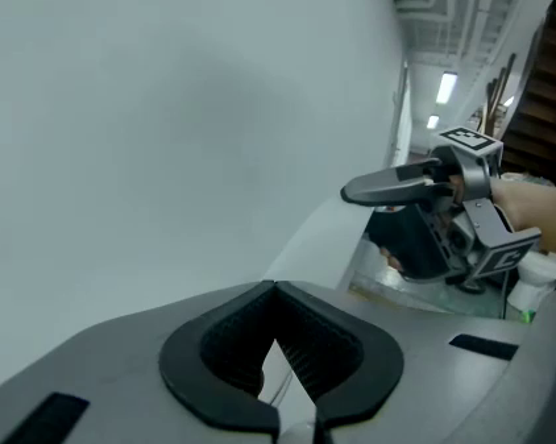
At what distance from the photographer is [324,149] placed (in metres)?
0.70

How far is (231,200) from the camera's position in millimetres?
420

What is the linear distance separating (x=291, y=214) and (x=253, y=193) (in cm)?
22.8

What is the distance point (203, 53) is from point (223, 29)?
2.47 inches

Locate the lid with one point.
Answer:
[324,237]

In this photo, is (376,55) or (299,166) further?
(376,55)

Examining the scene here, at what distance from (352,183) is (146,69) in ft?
0.99

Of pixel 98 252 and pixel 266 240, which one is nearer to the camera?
pixel 98 252

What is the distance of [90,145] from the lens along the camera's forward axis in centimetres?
17.9

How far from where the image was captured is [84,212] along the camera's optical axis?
0.671 feet

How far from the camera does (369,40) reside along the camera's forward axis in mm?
729

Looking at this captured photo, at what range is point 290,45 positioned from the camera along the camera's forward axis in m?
0.36

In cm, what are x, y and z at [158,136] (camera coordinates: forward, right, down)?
(24.7, -17.6, -12.0)

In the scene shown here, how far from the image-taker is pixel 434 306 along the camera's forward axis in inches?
45.50

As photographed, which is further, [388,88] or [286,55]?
[388,88]

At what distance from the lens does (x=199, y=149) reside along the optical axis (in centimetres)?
31.1

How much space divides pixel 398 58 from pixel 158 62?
2276mm

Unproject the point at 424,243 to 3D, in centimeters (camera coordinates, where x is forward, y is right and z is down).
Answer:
(19.1, 15.6, 2.7)
